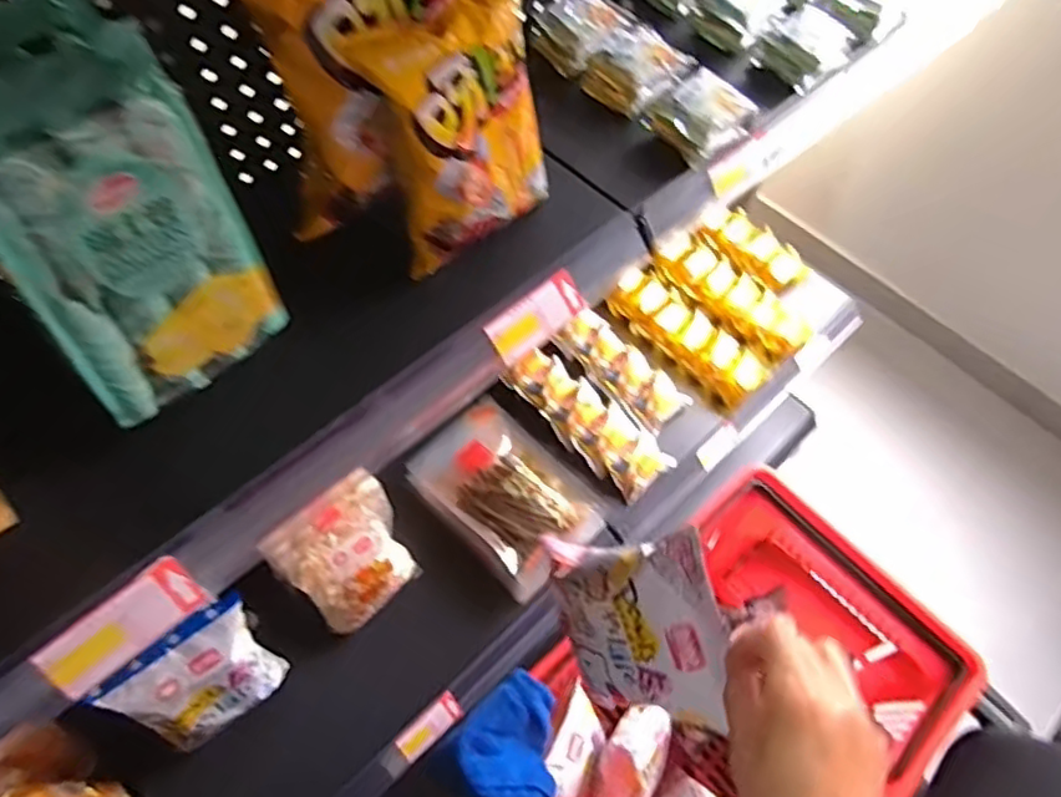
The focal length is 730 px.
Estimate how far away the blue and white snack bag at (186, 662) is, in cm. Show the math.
Edge pixels: (83, 702), (238, 592)
True span ≈ 23.5 cm
Apparent span = √((238 - 83)² + (702 - 592)²) = 190 px
Distance from the camera = focal length · true span / apparent span = 730 · 23.5 / 190 = 90.3 cm
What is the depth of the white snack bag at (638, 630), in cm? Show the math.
Edge pixels: (688, 526), (688, 723)
True span ≈ 13.3 cm
Apparent span = 723 - 526 = 197 px
Distance from the camera = focal length · true span / apparent span = 730 · 13.3 / 197 = 49.3 cm
